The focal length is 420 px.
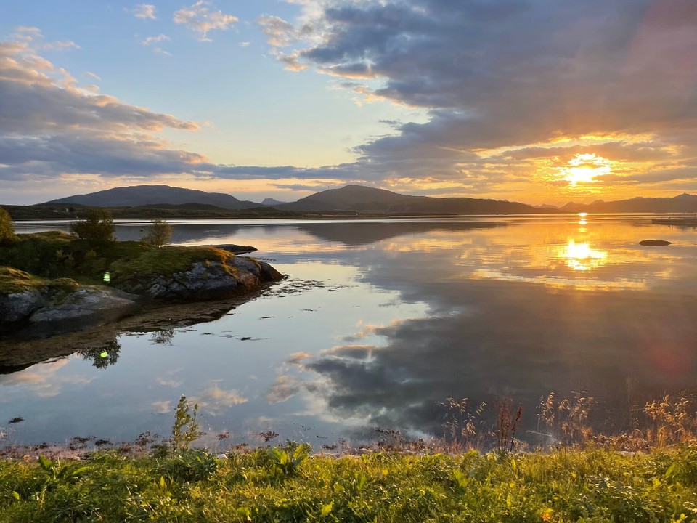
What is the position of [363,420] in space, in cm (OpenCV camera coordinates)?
(47, 498, 1331)

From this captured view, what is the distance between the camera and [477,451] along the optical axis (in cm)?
992

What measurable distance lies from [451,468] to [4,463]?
985 centimetres

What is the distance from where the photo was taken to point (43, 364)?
722 inches

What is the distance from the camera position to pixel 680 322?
74.0 ft

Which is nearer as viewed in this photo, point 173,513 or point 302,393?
point 173,513

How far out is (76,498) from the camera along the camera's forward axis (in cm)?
746

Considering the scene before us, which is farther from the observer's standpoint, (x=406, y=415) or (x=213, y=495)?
(x=406, y=415)

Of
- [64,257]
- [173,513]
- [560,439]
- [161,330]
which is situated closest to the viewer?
[173,513]

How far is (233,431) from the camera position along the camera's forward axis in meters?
12.5

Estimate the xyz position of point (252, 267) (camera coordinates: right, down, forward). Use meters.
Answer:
(-8.66, 0.56, 38.19)

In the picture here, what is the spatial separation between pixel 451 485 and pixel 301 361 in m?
11.2

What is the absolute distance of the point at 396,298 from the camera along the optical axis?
3128cm

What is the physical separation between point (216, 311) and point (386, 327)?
12139mm

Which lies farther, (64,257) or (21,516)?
(64,257)

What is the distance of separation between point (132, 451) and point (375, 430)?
22.0 feet

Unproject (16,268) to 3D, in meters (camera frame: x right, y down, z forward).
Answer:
(-24.54, 0.51, 31.34)

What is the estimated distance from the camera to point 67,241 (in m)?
36.2

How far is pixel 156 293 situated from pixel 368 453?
2507 centimetres

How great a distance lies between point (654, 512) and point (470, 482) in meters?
2.82

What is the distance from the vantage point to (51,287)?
89.4ft

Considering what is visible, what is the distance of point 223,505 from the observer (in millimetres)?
7238

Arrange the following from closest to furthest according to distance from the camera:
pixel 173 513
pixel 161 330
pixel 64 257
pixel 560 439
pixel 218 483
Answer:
1. pixel 173 513
2. pixel 218 483
3. pixel 560 439
4. pixel 161 330
5. pixel 64 257
